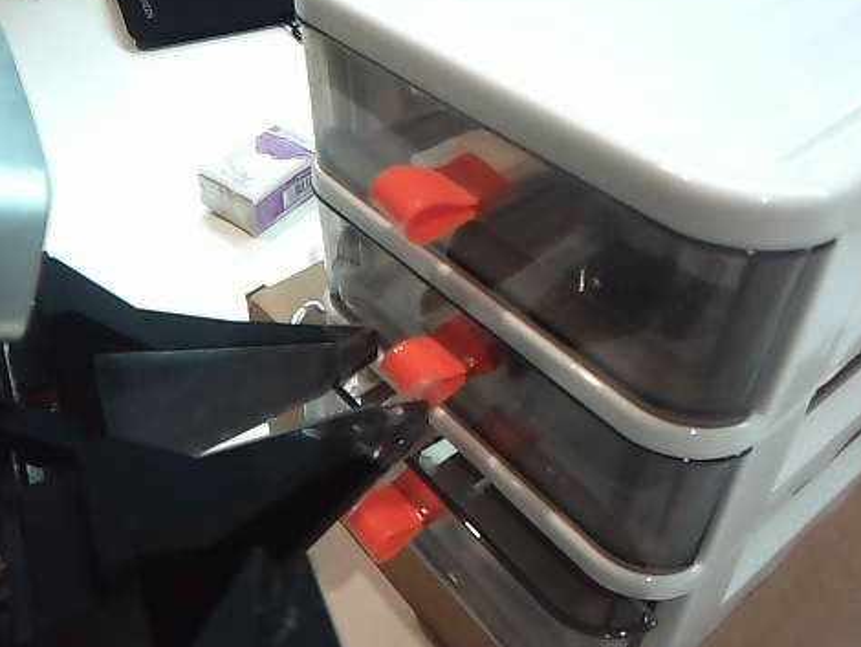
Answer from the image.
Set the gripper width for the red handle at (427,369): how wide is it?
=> Close to 18 millimetres.
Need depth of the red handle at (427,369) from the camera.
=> 200 millimetres.
